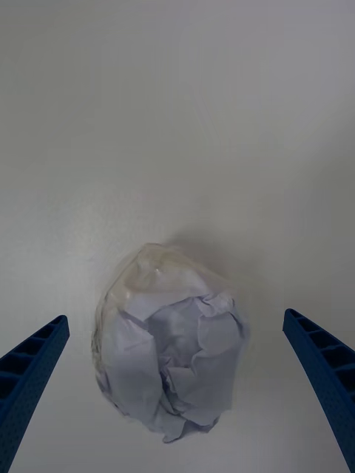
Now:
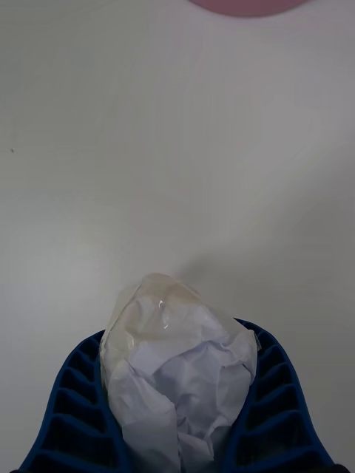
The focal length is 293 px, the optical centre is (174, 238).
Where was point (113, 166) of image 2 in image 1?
[106, 113]
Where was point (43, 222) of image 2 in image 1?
[40, 182]
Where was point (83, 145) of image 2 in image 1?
[71, 94]
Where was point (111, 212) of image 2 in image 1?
[109, 163]
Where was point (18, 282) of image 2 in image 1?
[23, 247]
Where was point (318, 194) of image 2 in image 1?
[339, 117]
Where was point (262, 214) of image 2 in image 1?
[275, 147]
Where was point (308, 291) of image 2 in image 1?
[335, 228]
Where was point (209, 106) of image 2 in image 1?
[205, 31]
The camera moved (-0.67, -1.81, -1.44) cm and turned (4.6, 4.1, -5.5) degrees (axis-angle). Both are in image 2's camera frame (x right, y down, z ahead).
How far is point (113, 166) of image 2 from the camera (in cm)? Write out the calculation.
In image 1: (106, 113)
Lens distortion: small
With the camera's turn undone = (106, 113) rotated by (-4.6, -4.1, 5.5) degrees = (97, 131)
Disparity in y = 131 - 166 = -35 px
Pixels from centre = 131 - 238 = -107 px
Depth = (focal length * move down - pixels from centre * move ahead) / disparity = (293 * (-1.81) - (-107) * (-1.44)) / (-35) = (-530.33 - 154.08) / (-35) = -684.41 / (-35) = 19.6 cm
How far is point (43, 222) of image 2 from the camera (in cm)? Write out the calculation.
In image 1: (40, 182)
Lens distortion: small
With the camera's turn undone = (40, 182) rotated by (-4.6, -4.1, 5.5) degrees = (21, 191)
Disparity in y = 191 - 222 = -31 px
Pixels from centre = 191 - 238 = -47 px
Depth = (focal length * move down - pixels from centre * move ahead) / disparity = (293 * (-1.81) - (-47) * (-1.44)) / (-31) = (-530.33 - 67.68) / (-31) = -598.01 / (-31) = 19.3 cm
